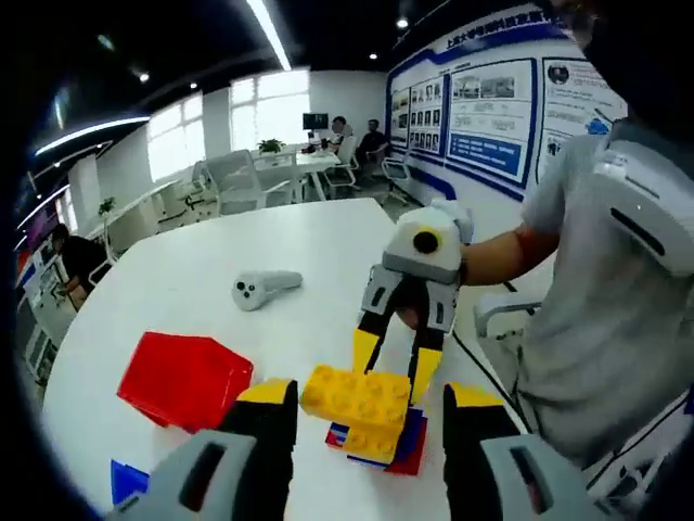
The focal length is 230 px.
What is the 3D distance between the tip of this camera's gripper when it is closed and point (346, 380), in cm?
1.2

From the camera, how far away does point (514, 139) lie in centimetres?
113.9

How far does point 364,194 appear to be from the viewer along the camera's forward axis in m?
3.123

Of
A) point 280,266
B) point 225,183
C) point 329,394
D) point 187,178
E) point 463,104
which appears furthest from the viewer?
point 187,178

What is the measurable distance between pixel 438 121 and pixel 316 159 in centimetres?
143.5

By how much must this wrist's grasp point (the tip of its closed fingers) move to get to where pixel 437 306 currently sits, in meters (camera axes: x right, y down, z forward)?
(0.072, -0.026, 0.083)

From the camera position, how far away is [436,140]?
2171mm

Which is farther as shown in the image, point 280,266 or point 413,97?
point 413,97

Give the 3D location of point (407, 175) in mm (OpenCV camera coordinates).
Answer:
(576, -1393, 2765)

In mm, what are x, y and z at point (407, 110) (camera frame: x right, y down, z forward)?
(641, -2510, 2642)

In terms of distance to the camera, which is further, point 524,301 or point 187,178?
point 187,178

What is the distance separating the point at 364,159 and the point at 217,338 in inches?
153.29

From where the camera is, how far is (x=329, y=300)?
394 mm

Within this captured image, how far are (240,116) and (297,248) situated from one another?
429.2 cm

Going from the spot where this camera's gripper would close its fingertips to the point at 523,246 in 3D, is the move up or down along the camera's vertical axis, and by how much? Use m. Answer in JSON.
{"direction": "up", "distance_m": 0.114}

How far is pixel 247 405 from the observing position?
2.96 inches

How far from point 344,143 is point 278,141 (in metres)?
0.987

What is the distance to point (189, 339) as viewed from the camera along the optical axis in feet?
0.708

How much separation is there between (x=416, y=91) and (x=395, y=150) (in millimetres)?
1234

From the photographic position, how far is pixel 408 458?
14.3 cm

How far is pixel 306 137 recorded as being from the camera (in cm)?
351.4

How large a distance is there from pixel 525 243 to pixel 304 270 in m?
0.446

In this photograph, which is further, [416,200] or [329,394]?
[416,200]

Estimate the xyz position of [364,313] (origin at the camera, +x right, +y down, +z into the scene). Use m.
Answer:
(0.001, 0.028, 0.200)

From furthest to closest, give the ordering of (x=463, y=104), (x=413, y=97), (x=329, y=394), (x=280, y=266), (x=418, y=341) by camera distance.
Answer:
(x=413, y=97)
(x=463, y=104)
(x=280, y=266)
(x=418, y=341)
(x=329, y=394)

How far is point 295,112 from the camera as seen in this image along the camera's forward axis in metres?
3.182

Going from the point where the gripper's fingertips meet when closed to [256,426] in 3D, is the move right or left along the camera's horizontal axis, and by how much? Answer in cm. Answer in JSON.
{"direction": "left", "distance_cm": 3.6}
